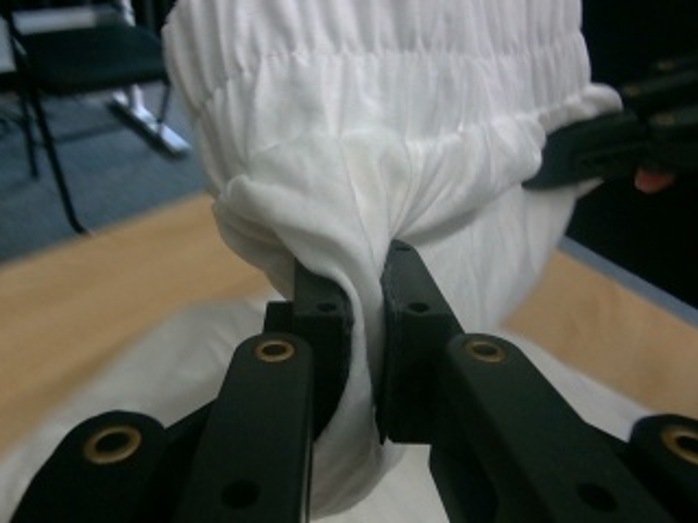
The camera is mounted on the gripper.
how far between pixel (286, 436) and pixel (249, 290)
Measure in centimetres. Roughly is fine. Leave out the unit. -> 36
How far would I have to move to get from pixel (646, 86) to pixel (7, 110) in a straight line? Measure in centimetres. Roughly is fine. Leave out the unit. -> 220
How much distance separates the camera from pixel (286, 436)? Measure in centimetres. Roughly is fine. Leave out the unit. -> 6
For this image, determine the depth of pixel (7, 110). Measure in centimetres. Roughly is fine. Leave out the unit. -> 175
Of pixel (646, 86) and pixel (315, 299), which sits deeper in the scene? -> pixel (646, 86)
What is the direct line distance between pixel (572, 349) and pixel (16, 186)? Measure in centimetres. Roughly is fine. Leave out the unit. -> 164
